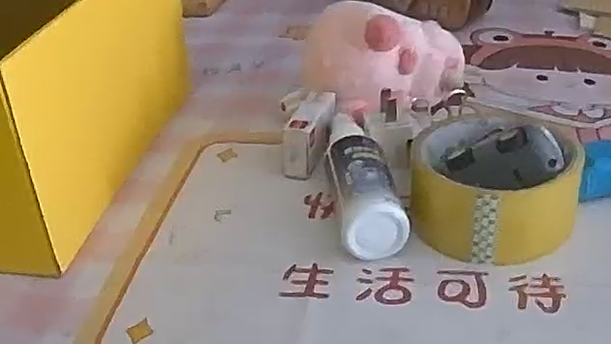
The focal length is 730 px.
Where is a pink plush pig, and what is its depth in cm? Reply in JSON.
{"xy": [361, 50], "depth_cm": 42.2}
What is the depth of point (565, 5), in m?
0.656
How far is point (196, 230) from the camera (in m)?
0.378
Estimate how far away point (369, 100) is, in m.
0.440
